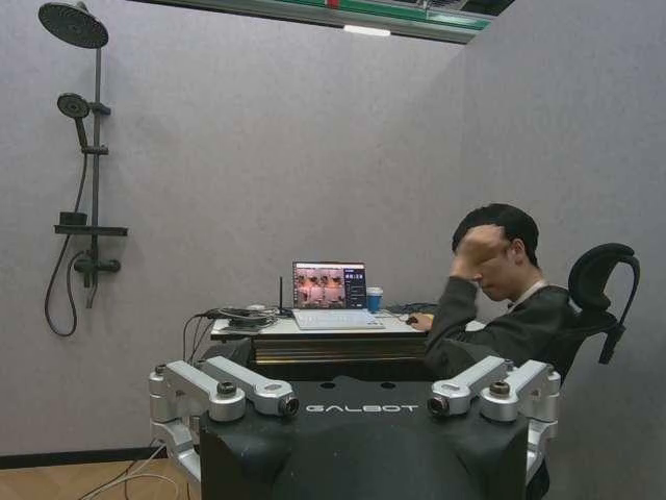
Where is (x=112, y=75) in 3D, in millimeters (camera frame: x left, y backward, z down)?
(993, -1869, -816)

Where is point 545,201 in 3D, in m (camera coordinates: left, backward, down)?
(-0.841, -1.553, -0.193)

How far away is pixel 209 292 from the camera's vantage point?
78.13 inches

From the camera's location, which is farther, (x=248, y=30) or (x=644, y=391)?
(x=248, y=30)

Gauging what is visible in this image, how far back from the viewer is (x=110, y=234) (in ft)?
5.906

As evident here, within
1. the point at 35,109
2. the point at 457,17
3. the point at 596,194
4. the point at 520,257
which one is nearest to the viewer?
the point at 520,257

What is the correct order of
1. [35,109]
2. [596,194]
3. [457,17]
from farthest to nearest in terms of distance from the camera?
1. [457,17]
2. [35,109]
3. [596,194]

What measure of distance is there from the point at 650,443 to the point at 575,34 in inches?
52.74

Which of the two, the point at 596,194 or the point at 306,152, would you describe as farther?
the point at 306,152

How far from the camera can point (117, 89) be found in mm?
1874

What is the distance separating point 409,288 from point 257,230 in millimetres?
853

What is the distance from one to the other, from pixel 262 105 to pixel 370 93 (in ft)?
1.842

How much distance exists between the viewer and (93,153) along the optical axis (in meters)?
1.804

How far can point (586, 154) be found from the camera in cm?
136.8

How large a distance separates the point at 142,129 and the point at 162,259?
61.9cm

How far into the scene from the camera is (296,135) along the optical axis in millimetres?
2034

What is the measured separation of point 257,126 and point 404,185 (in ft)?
2.656

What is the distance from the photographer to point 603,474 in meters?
1.258

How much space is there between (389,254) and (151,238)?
3.895 ft

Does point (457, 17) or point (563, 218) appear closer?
point (563, 218)

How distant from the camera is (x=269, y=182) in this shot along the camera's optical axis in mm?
2018

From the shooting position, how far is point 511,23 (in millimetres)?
1792

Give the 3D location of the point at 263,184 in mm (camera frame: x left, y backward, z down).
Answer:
(314, -2013, -330)
